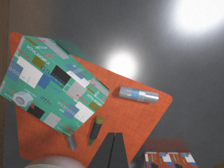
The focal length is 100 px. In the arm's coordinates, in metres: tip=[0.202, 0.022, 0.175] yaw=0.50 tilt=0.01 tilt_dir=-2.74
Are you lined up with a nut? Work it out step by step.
Nut: pixel (25, 96)
Spot straight below the gripper: (123, 87)
Offset right in the image ≈ -0.138 m
Offset up in the image ≈ 0.001 m
Image right, in the arm's axes = (cos(yaw), sin(yaw)) = (cos(0.50), sin(0.50)) = (0.878, 0.479)
Image up, in the arm's axes = (-sin(yaw), cos(yaw)) = (-0.479, 0.878)
Move = offset right × image right + offset up × image up = -0.138 × (0.878, 0.479) + 0.001 × (-0.479, 0.878) = (-0.122, -0.065) m
New position = tip + move = (0.202, 0.022) + (-0.122, -0.065) = (0.080, -0.043) m
Length of the move = √((-0.122)² + (-0.065)²) = 0.138 m
Lined up (within 0.02 m)? 0.138 ≥ 0.02, so no
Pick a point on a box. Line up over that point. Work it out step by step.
Box: pixel (53, 85)
Spot straight below the gripper: (123, 87)
Offset right in the image ≈ -0.098 m
Offset up in the image ≈ 0.016 m
Image right, in the arm's axes = (cos(yaw), sin(yaw)) = (cos(0.50), sin(0.50)) = (0.878, 0.479)
Image up, in the arm's axes = (-sin(yaw), cos(yaw)) = (-0.479, 0.878)
Move = offset right × image right + offset up × image up = -0.098 × (0.878, 0.479) + 0.016 × (-0.479, 0.878) = (-0.094, -0.033) m
New position = tip + move = (0.202, 0.022) + (-0.094, -0.033) = (0.108, -0.011) m
Length of the move = √((-0.094)² + (-0.033)²) = 0.100 m
Lined up before moving (within 0.02 m)? 0.100 ≥ 0.02, so no
